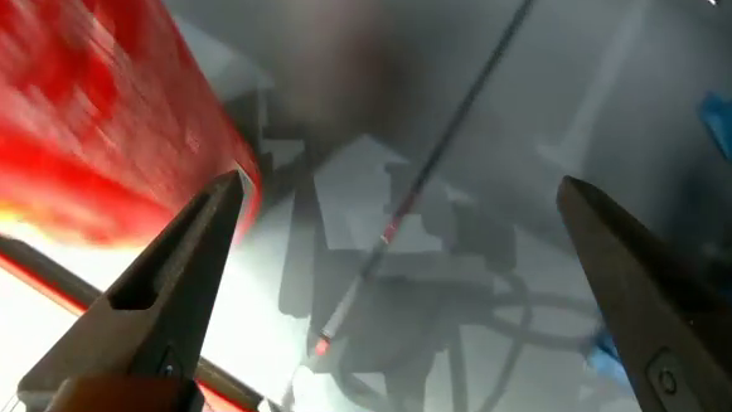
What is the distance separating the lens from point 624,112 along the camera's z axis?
210 mm

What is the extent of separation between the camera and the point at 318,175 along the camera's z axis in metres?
0.190

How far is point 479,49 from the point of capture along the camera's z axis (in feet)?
0.695

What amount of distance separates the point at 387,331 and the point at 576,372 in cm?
8.3

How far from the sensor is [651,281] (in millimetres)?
79

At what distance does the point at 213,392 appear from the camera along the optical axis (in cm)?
17.1

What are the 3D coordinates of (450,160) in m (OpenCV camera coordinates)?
(0.040, -0.022, 0.196)

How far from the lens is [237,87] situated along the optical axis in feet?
0.648

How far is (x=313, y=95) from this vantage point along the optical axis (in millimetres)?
199

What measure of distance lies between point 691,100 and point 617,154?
0.179 feet

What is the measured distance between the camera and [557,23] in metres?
0.216

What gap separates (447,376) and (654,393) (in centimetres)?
10.1

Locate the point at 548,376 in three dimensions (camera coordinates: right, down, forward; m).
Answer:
(0.078, 0.072, 0.175)

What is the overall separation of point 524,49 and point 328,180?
125 mm

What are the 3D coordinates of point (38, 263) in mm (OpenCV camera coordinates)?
(-139, 24, 178)

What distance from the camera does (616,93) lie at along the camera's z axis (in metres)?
0.212

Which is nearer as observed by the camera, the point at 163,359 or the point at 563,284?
the point at 163,359

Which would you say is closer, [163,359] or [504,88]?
[163,359]
